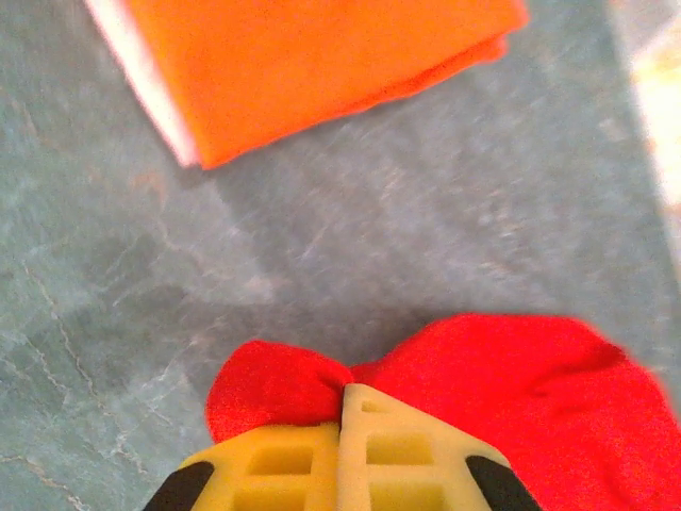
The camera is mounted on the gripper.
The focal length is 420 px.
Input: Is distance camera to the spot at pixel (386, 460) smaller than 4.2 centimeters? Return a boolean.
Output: False
